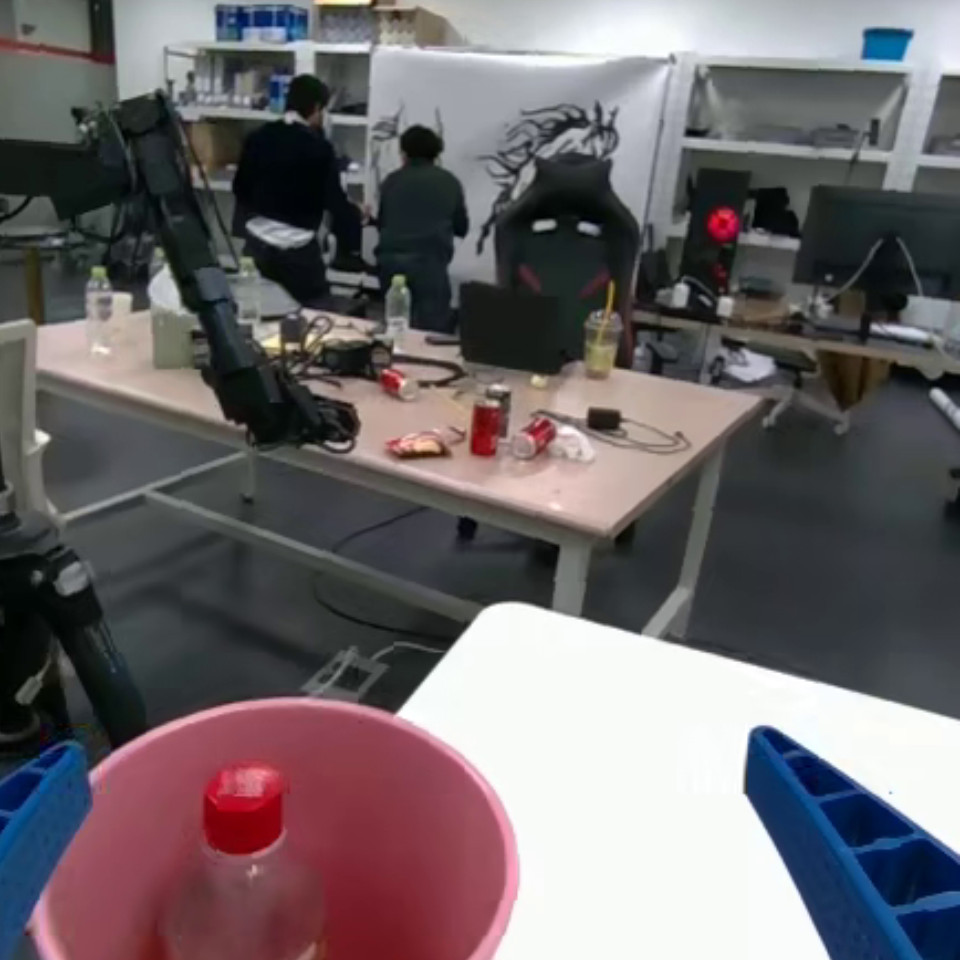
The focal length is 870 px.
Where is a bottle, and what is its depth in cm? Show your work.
Pixel: (246, 921)
Opposite edges: (164, 904), (321, 904)
Span in pixels = 321 - 164 = 157 px
Real span ≈ 6.3 cm
Depth = focal length · real span / span in pixels = 870 · 6.3 / 157 = 34.9 cm
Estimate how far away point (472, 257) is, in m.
6.04
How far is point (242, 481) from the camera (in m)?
3.43
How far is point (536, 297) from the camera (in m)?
2.19
